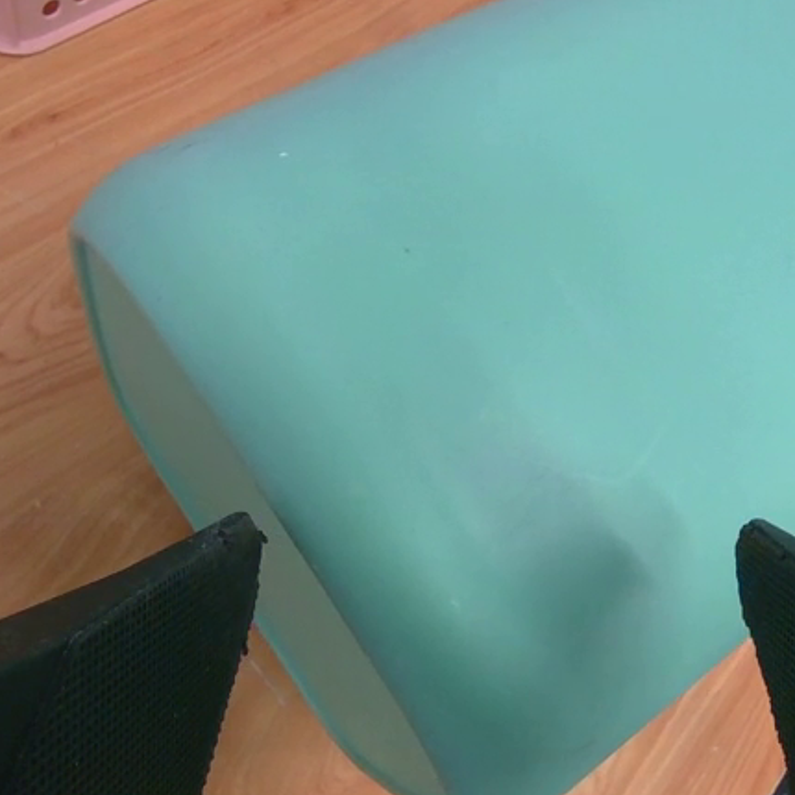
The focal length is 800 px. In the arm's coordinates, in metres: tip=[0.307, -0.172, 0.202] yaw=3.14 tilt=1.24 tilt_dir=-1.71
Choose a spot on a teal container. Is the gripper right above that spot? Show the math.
Teal container: at (588, 350)
Where the gripper would land: (488, 534)
Gap right in the image ≈ 0.020 m
Gap up in the image ≈ 0.041 m
Image right, in the arm's axes = (cos(yaw), sin(yaw)) = (cos(3.14), sin(3.14)) = (-1.000, 0.002)
Image up, in the arm's axes = (-sin(yaw), cos(yaw)) = (-0.002, -1.000)
Move = gap right × image right + gap up × image up = 0.020 × (-1.000, 0.002) + 0.041 × (-0.002, -1.000) = (-0.020, -0.041) m
Target = tip + move = (0.307, -0.172) + (-0.020, -0.041) = (0.287, -0.213) m
Length of the move = √((-0.020)² + (-0.041)²) = 0.046 m
Lined up (within 0.02 m)? 0.046 ≥ 0.02, so no
